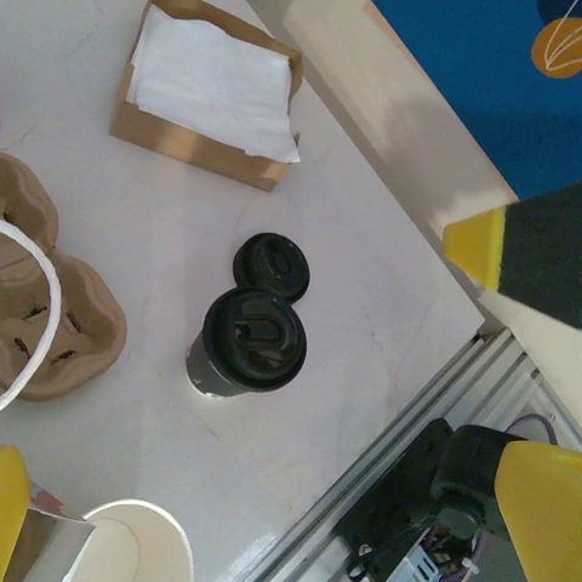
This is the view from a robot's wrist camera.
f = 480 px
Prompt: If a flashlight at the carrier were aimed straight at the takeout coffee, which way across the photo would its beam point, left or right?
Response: right

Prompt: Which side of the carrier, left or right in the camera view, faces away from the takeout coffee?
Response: left

